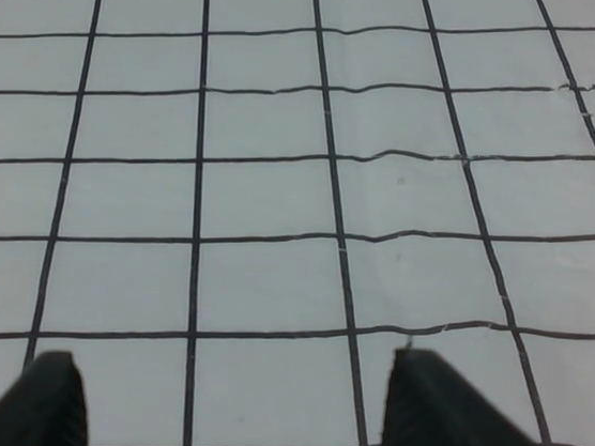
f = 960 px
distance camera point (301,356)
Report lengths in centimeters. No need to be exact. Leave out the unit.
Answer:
27
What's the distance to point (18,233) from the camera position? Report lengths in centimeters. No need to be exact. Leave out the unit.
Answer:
30
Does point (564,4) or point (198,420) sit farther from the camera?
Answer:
point (564,4)
